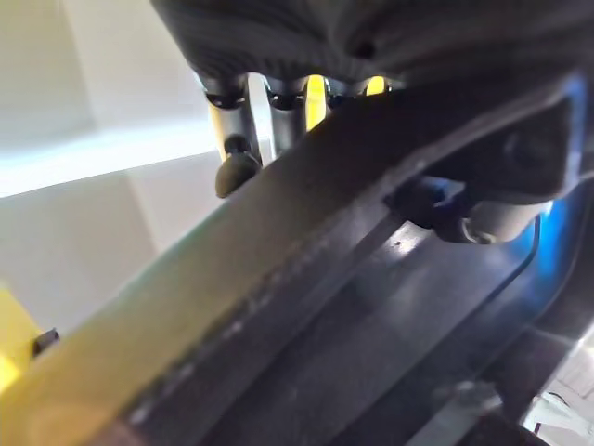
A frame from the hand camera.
**Question:** How far back from the lens is the surface at x=567, y=273?
a: 42 mm
b: 119 mm
c: 201 mm
d: 71 mm
**Answer:** c

**Question:** Seen from the camera, which is farther off, the surface at x=540, y=300 or the surface at x=38, y=429?
a: the surface at x=540, y=300
b: the surface at x=38, y=429
**Answer:** a

**Question:** Can you estimate how far the surface at x=540, y=300 is from the surface at x=502, y=182?
a: 182 mm
b: 864 mm
c: 397 mm
**Answer:** a

**Question:** Give the depth of the surface at x=335, y=135 relative to the camera.
a: 108 mm
b: 61 mm
**Answer:** b

**Question:** Roughly how far is the surface at x=38, y=429 from the surface at x=335, y=135 in the actual scene?
a: 69 mm
b: 36 mm
**Answer:** a

